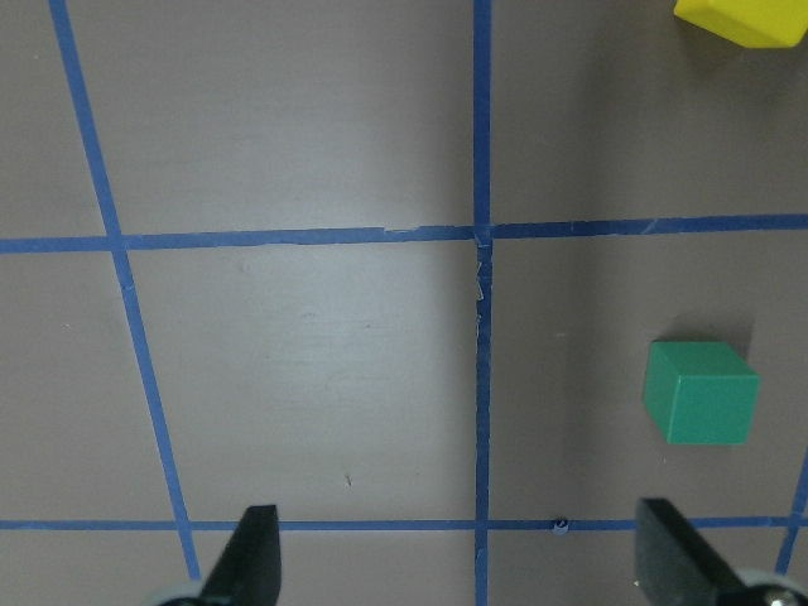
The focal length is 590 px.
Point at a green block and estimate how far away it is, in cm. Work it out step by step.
Position in the image: (700, 384)
Edges: (645, 393), (756, 393)
Apparent size = 756 - 645 = 111 px
Physical size: about 6.7 cm
Depth = focal length * physical size / apparent size = 590 * 6.7 / 111 = 35.6 cm
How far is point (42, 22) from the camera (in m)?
0.336
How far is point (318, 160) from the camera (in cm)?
35.9
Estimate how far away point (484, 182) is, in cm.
36.0
